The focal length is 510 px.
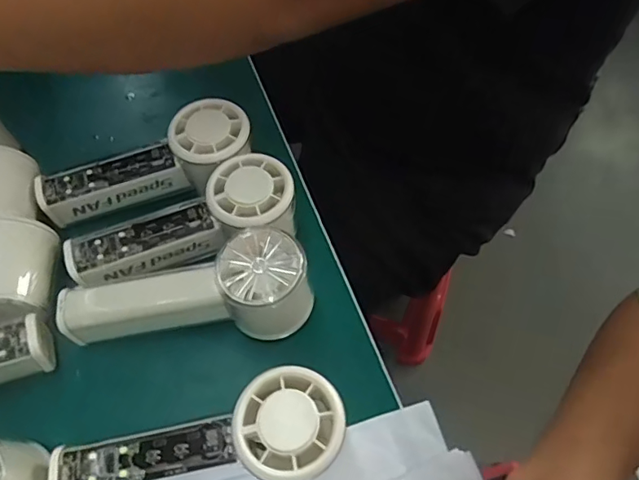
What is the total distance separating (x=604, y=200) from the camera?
4.991 feet

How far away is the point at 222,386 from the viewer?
332 mm

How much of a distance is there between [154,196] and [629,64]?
1.427 m

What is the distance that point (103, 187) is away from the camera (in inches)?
14.18

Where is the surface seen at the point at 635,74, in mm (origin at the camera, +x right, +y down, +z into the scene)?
(845, -441, 1355)

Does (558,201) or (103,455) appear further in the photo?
(558,201)

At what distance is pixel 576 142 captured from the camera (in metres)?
1.410

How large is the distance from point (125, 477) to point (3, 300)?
126 millimetres

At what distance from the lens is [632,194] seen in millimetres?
1510

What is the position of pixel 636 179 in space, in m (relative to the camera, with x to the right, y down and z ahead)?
(0.932, -0.178, 1.486)

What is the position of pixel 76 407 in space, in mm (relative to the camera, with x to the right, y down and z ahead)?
(-152, 105, 316)

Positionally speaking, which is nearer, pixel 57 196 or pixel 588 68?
pixel 57 196

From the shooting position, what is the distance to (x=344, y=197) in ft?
1.963

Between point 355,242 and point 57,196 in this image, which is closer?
point 57,196

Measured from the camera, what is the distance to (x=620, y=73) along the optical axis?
1.355m

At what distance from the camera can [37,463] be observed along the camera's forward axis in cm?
27.6

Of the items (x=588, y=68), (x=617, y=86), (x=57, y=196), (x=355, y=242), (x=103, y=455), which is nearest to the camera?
(x=103, y=455)

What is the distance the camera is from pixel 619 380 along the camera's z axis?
0.325 meters

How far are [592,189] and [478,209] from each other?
109.0cm

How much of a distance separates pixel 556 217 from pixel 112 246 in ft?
4.849

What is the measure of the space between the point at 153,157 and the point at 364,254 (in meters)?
0.330

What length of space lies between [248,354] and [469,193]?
0.367 metres

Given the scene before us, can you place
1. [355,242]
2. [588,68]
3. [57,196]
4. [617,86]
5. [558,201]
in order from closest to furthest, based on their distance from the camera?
1. [57,196]
2. [588,68]
3. [355,242]
4. [617,86]
5. [558,201]
